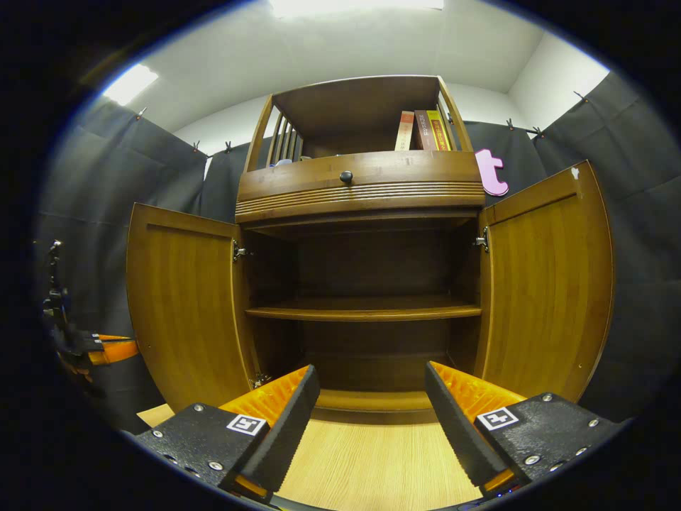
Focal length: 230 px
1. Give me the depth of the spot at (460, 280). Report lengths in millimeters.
The spot at (460, 280) sits about 576 millimeters away.
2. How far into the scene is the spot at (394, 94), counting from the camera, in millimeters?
Looks like 590 millimeters.
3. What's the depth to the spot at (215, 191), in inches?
About 46.5 inches.
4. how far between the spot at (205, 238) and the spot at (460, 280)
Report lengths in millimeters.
They're about 657 millimeters apart.
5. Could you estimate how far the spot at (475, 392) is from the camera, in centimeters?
8.2 centimeters from the camera.
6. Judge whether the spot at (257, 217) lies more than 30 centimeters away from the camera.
yes
